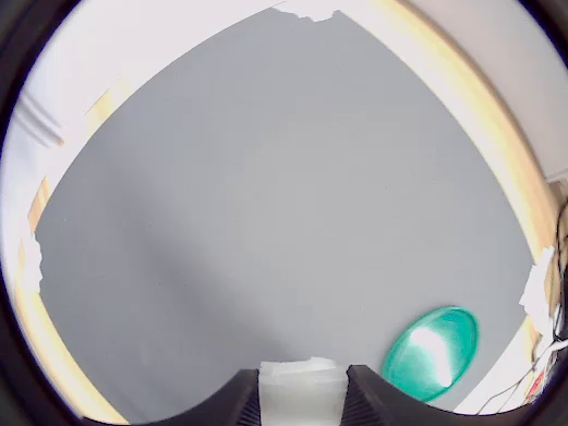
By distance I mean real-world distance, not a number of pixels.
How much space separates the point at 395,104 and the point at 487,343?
0.708ft

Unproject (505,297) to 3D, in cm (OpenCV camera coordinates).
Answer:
(18.8, 7.5, 18.0)

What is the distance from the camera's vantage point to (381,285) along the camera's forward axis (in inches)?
7.02

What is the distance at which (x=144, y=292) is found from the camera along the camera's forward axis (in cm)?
17.0

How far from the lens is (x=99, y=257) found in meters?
0.171

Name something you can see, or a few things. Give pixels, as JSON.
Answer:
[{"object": "terminal", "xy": [299, 394]}]

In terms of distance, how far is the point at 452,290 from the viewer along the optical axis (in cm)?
18.0

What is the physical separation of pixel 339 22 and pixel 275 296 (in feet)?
0.713

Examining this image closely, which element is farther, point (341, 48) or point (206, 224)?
point (341, 48)

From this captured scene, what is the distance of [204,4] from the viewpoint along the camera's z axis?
0.182m

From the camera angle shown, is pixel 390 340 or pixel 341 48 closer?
pixel 390 340

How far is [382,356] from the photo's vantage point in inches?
6.76

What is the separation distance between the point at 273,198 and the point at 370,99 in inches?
3.80

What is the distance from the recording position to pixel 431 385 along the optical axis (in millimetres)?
165

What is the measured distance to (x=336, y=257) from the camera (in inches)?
7.07

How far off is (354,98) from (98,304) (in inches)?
9.31

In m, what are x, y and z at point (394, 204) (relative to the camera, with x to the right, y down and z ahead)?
(0.069, -0.005, 0.185)
